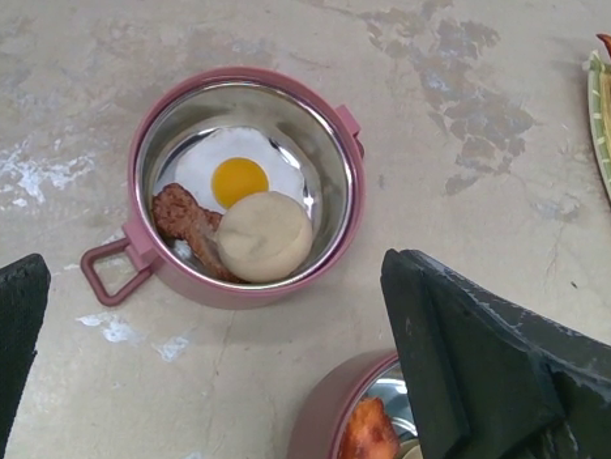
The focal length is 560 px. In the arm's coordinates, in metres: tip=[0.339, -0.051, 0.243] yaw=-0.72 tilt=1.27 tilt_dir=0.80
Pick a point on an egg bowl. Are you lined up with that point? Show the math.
Egg bowl: pixel (229, 97)
Going straight down, the gripper lands at: (175, 351)
Offset right in the picture ≈ 0.024 m
Offset up in the picture ≈ 0.156 m
Picture right, in the arm's axes = (cos(yaw), sin(yaw)) = (cos(-0.72), sin(-0.72)) = (0.752, -0.659)
Picture up, in the arm's axes = (-sin(yaw), cos(yaw)) = (0.659, 0.752)
Move = offset right · picture right + offset up · picture up = 0.024 · (0.752, -0.659) + 0.156 · (0.659, 0.752) = (0.121, 0.101) m
New position = tip + move = (0.339, -0.051) + (0.121, 0.101) = (0.460, 0.050) m
Distance to move = √(0.121² + 0.101²) = 0.158 m
Lined up (within 0.02 m)? 0.158 ≥ 0.02, so no
